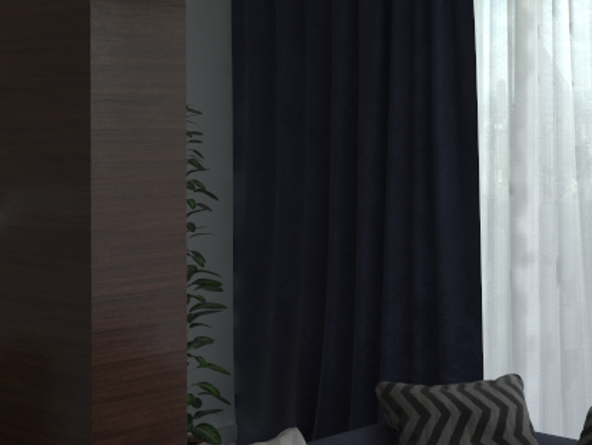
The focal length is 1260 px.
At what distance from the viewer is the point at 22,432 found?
519 cm

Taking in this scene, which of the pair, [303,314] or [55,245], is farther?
[303,314]

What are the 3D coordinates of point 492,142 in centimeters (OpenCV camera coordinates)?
(87, -35, 552)

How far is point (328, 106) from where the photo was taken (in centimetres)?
618

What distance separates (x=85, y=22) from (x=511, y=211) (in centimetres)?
198

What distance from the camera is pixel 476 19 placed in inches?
217

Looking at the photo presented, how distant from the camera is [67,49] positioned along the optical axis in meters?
4.83

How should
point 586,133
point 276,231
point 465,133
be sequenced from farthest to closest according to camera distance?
point 276,231 > point 465,133 > point 586,133

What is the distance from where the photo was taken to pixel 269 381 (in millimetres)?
6536

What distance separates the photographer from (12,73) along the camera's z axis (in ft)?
16.8

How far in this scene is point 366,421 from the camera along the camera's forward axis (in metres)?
6.08

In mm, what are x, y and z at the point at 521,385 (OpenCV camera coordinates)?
(850, 614, 4761)

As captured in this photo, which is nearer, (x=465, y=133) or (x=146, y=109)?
(x=146, y=109)

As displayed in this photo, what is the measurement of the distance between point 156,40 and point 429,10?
4.60 feet

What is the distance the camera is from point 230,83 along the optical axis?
21.7 ft

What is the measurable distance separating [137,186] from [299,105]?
157cm

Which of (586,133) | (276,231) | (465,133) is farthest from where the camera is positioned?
(276,231)

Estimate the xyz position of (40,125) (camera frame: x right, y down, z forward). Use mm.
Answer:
(-986, -381, 4987)

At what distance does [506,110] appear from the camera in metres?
5.51

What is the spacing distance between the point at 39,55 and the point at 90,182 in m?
0.58

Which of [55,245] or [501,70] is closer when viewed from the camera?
[55,245]

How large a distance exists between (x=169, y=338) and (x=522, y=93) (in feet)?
5.95

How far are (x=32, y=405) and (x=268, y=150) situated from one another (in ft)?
6.40
